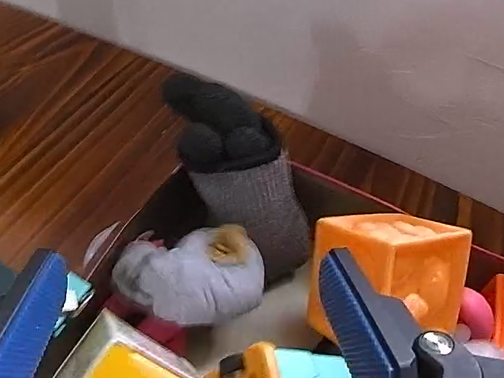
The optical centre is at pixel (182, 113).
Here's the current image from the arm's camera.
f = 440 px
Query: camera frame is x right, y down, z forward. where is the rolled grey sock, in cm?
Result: 0.1, 5.9, 18.2
